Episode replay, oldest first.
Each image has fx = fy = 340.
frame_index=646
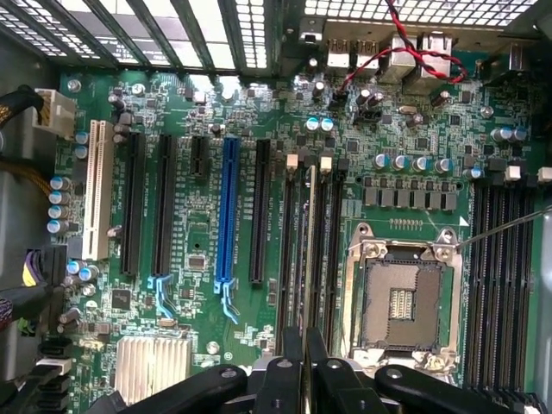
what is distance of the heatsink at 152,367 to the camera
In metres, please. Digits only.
0.214
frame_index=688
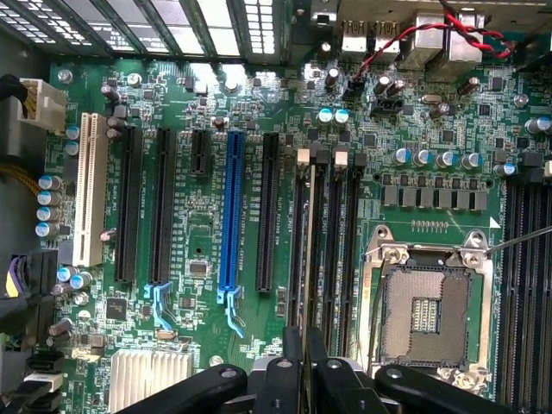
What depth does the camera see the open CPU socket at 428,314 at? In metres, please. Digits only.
0.198
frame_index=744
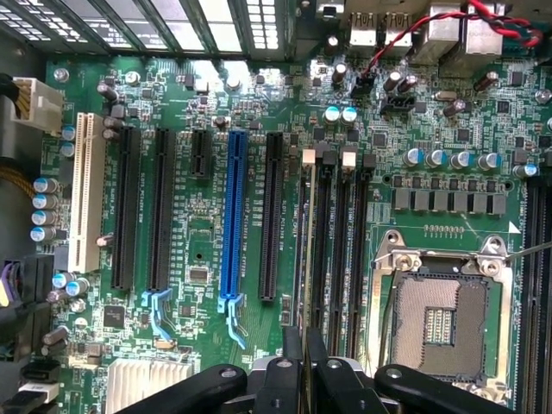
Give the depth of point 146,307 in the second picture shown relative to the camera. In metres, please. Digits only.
0.201
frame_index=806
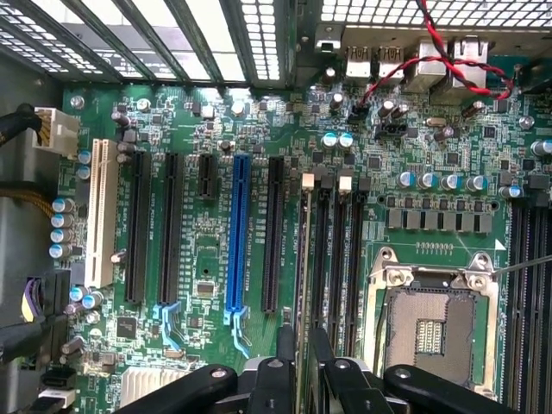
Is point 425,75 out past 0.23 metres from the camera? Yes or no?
no
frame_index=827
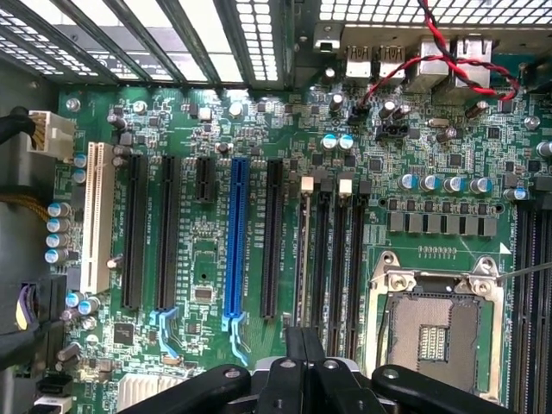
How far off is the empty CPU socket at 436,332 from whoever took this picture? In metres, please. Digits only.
0.194
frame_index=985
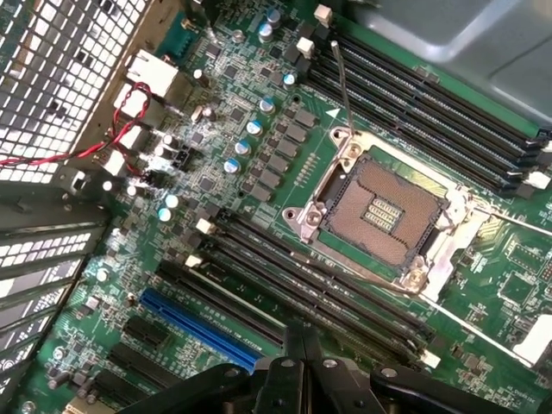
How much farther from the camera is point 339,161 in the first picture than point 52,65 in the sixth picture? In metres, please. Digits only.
0.066
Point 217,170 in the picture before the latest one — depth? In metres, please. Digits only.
0.203
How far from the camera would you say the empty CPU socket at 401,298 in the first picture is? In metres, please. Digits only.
0.220
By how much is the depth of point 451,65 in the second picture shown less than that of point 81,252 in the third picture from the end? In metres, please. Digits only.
0.031
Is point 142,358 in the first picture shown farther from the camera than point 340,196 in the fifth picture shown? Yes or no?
yes
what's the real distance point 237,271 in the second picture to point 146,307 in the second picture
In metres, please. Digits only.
0.059
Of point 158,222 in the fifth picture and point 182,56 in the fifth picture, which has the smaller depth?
point 182,56 in the fifth picture
